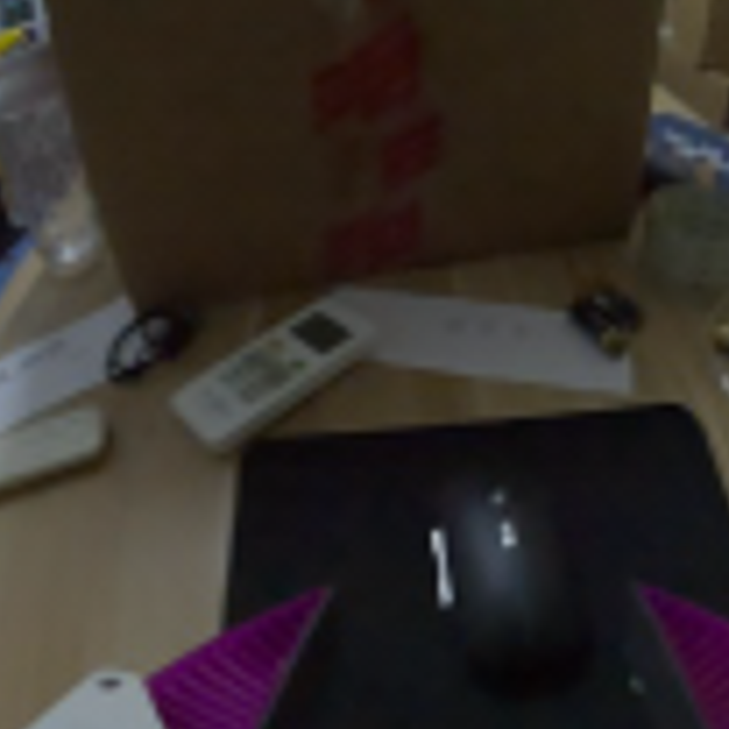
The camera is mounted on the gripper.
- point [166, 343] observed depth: 0.41m
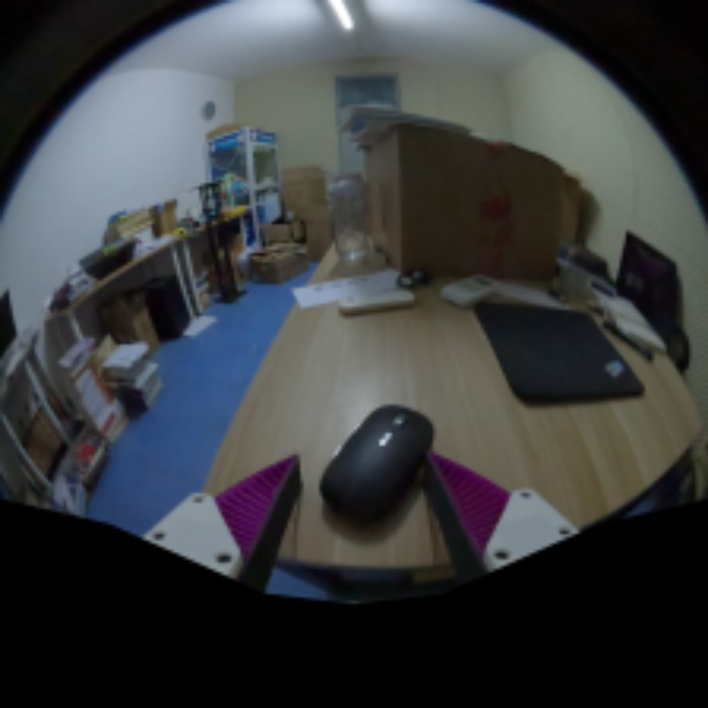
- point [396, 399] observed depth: 0.26m
